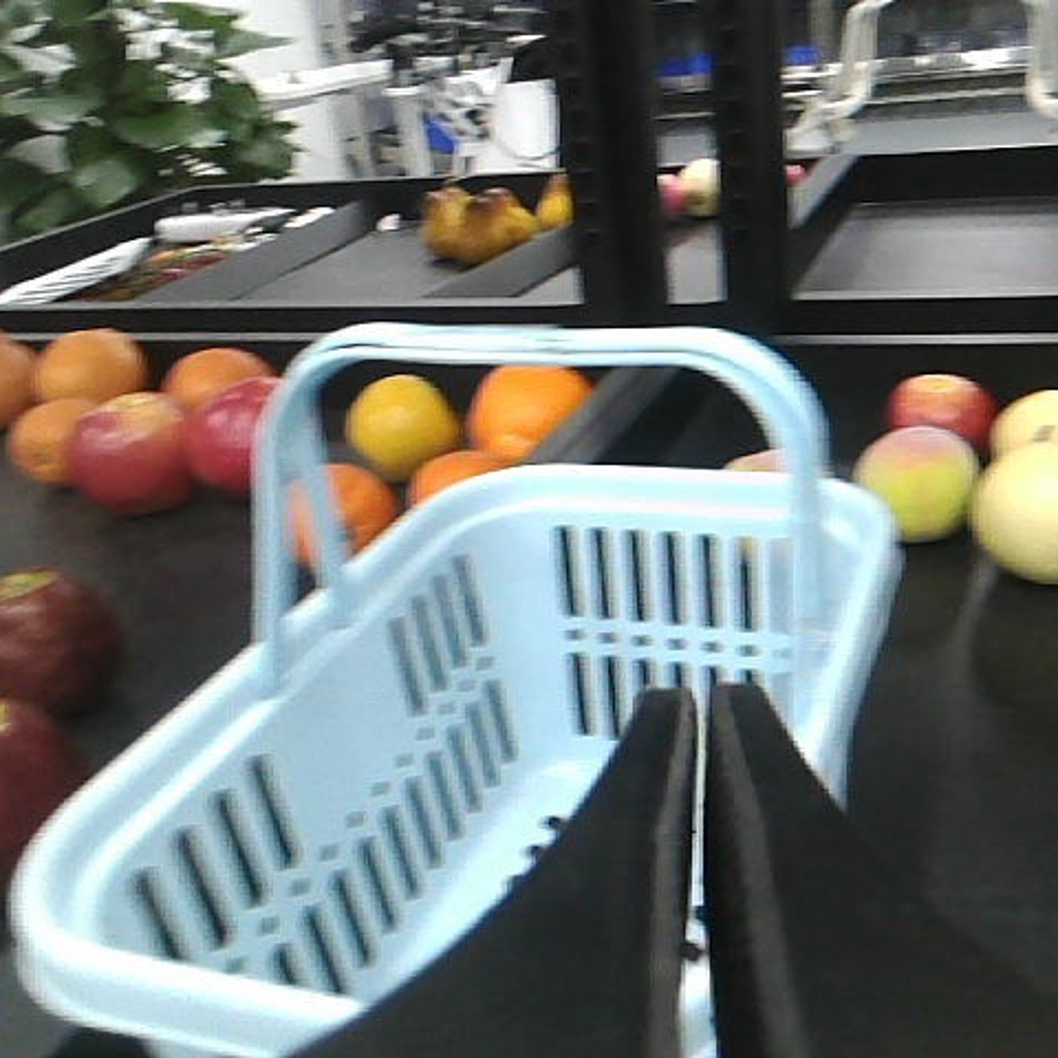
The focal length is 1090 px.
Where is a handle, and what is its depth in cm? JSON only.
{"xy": [779, 397], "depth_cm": 30.8}
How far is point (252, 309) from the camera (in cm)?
116.7
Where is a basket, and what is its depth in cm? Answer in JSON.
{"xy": [342, 799], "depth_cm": 40.0}
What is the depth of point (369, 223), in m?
1.84
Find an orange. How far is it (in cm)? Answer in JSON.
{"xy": [519, 402], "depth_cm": 81.3}
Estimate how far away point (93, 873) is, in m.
0.30
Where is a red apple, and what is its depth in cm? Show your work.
Location: (128, 461)
Edges: (121, 396), (137, 514)
Span in the image = √((137 - 121)² + (514 - 396)²) = 119 px
Actual span ≈ 9.2 cm
Depth = focal length · actual span / span in the image = 1090 · 9.2 / 119 = 84.3 cm
